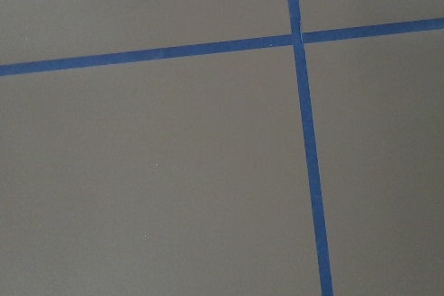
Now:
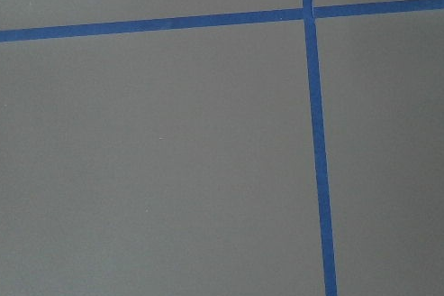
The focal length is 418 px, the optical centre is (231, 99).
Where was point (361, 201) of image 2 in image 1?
[356, 223]
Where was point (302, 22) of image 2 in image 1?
[291, 47]
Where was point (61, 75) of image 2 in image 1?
[58, 107]
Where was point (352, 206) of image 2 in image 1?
[347, 227]
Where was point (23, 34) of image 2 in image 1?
[21, 68]
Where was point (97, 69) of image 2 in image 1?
[93, 100]
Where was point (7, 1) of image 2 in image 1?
[4, 37]
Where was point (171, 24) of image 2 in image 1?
[164, 54]
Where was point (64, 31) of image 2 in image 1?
[60, 64]
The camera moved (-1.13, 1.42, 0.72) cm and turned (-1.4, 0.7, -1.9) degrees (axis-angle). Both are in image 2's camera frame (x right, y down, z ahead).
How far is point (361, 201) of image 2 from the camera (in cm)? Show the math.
Same point in image 1: (356, 223)
Lens distortion: small
Without the rotation = (356, 223) rotated by (1.4, -0.7, 1.9) degrees = (346, 215)
Disparity in x = 346 - 361 = -15 px
Pixels from centre = 346 - 231 = 115 px
Depth = (focal length * move right - pixels from centre * move ahead) / disparity = (418 * (-1.13) - 115 * 0.72) / (-15) = (-472.34 - 82.8) / (-15) = -555.14 / (-15) = 37.0 cm
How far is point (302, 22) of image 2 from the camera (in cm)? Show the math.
Same point in image 1: (291, 47)
Lens distortion: small
Without the rotation = (291, 47) rotated by (1.4, -0.7, 1.9) degrees = (288, 39)
Disparity in y = 39 - 22 = 17 px
Pixels from centre = 39 - 99 = -60 px
Depth = (focal length * move down - pixels from centre * move ahead) / disparity = (418 * 1.42 - (-60) * 0.72) / 17 = (593.56 - (-43.2)) / 17 = 636.76 / 17 = 37.5 cm
